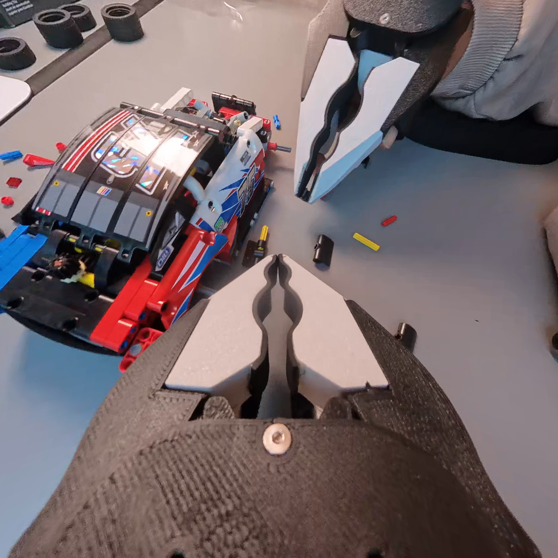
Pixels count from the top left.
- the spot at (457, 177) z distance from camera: 9 in
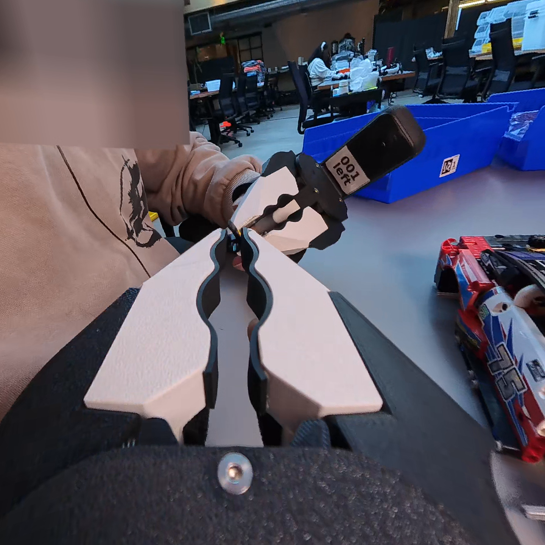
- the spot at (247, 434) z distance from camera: 8 in
